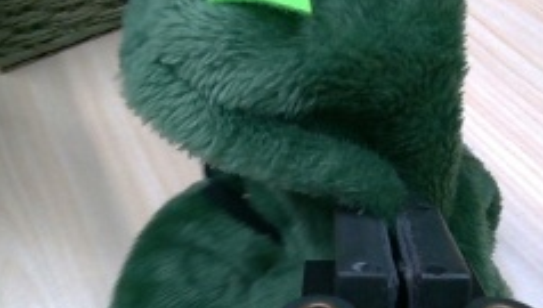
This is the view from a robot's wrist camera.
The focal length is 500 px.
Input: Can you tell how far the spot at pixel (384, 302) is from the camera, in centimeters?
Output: 7.2 cm
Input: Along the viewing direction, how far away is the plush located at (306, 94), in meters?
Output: 0.086 m
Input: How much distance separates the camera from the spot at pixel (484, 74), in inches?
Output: 11.1 in
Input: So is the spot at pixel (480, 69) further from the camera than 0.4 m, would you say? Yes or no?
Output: no
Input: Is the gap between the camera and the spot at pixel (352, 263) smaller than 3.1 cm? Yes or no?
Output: no
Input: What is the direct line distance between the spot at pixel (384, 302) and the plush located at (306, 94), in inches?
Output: 1.5 in
